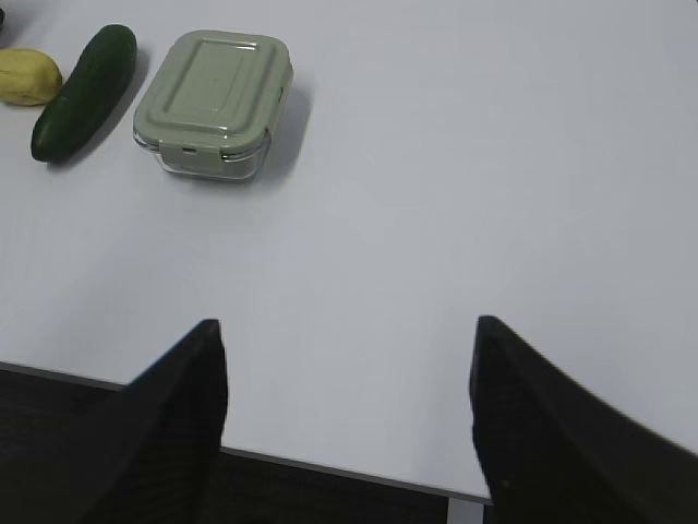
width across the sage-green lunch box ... 10.4 cm
